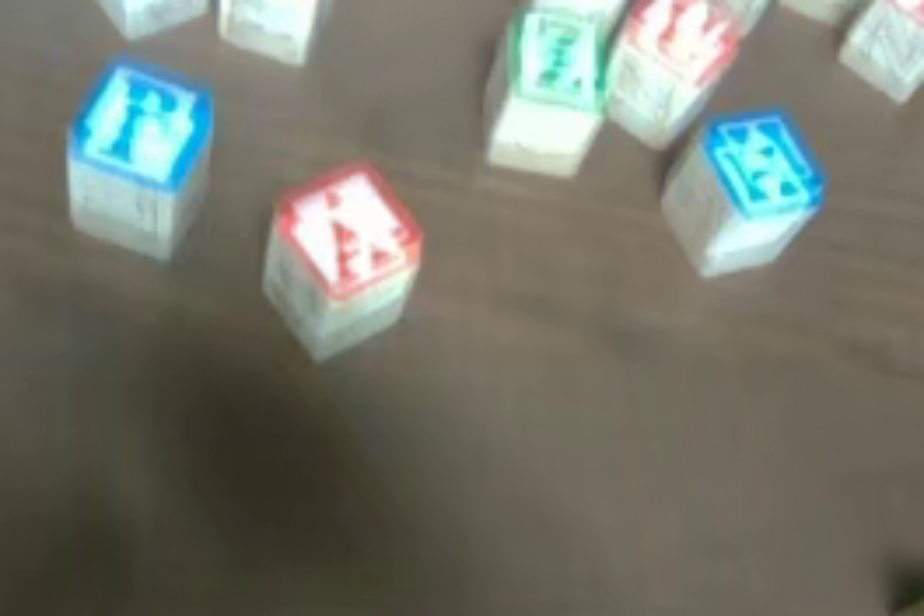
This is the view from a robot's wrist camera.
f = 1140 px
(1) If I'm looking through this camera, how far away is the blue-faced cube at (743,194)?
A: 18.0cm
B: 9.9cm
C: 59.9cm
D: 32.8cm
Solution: D
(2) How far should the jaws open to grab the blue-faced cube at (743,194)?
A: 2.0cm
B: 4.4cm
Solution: B
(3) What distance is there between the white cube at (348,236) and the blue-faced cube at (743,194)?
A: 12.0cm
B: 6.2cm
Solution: A
